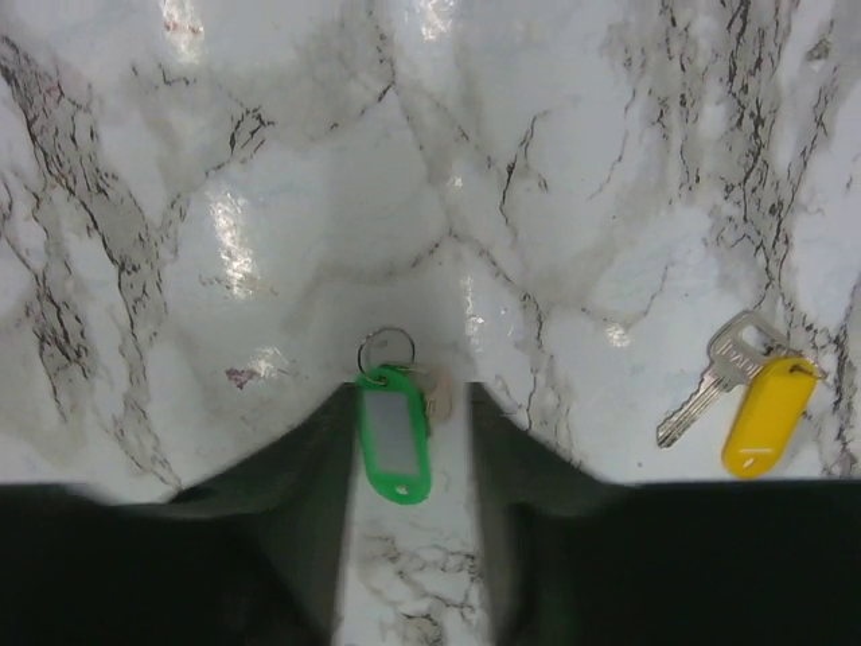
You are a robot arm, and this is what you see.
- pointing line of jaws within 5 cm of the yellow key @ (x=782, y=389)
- no
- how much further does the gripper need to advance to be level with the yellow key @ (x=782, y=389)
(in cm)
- 1.3 cm
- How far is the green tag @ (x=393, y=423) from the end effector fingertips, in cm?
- 1.6 cm
